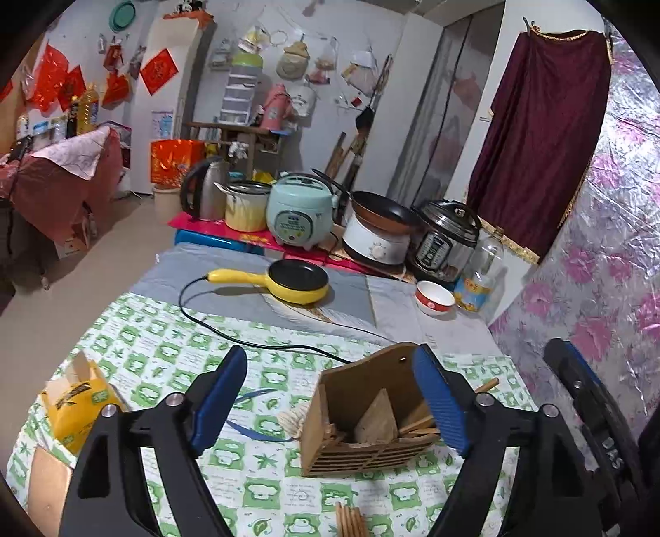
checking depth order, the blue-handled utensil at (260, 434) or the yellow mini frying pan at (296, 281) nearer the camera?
blue-handled utensil

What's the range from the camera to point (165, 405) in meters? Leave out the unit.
0.066

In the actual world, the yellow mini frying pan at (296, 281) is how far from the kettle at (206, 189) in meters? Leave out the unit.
0.497

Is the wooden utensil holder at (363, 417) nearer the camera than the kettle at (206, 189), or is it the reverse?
wooden utensil holder

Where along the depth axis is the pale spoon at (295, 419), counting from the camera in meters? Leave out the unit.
0.303

